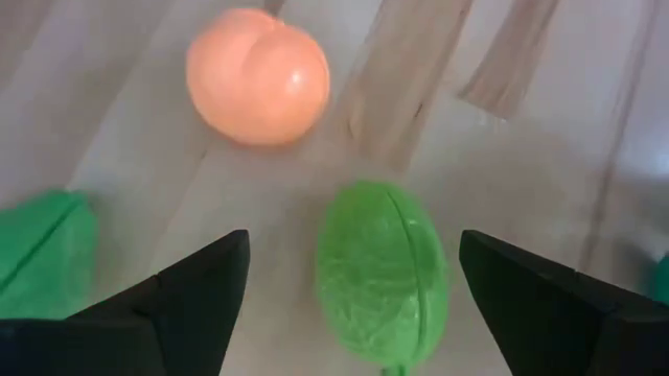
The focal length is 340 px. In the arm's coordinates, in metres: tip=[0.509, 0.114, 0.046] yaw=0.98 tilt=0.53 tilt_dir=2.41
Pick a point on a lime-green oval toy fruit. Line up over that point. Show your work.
Lime-green oval toy fruit: at (382, 274)
Spot straight below the gripper: (361, 246)
Offset right in the image: about 0.006 m
Offset up in the image: about -0.009 m
Image right, in the arm's axes = (cos(yaw), sin(yaw)) = (cos(0.98), sin(0.98)) = (0.557, 0.830)
Image up, in the arm's axes = (-sin(yaw), cos(yaw)) = (-0.830, 0.557)
Move = offset right * image right + offset up * image up = 0.006 * (0.557, 0.830) + (-0.009) * (-0.830, 0.557) = (0.011, 0.000) m
New position = tip + move = (0.509, 0.114) + (0.011, 0.000) = (0.520, 0.114) m
Distance to move = sqrt(0.011^2 + 0.000^2) = 0.011 m
Already lined up (within 0.02 m)? 0.011 < 0.02, so yes
